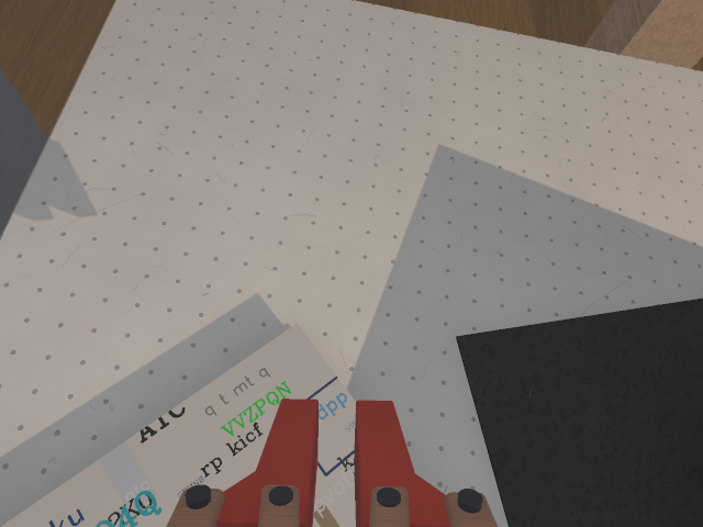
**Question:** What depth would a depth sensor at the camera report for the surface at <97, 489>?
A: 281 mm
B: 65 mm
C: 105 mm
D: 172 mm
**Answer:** D

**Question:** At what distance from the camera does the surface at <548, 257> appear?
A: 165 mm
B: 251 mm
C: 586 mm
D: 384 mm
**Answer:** B

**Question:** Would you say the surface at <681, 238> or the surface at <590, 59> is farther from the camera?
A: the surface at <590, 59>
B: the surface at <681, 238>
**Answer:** A

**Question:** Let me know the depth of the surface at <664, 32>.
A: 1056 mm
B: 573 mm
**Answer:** A

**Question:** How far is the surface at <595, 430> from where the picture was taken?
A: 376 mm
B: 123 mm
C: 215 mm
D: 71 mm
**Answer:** C

